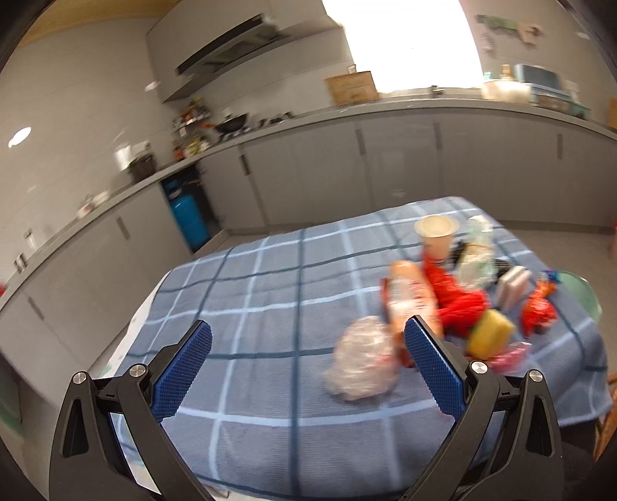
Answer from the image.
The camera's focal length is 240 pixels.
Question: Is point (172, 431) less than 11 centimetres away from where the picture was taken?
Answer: Nope

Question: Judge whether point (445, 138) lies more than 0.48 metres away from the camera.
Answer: Yep

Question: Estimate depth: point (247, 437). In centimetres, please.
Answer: 21.7

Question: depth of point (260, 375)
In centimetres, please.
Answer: 29.9

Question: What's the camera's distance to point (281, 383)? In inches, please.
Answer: 11.1

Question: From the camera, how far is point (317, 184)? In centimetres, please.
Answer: 146.3

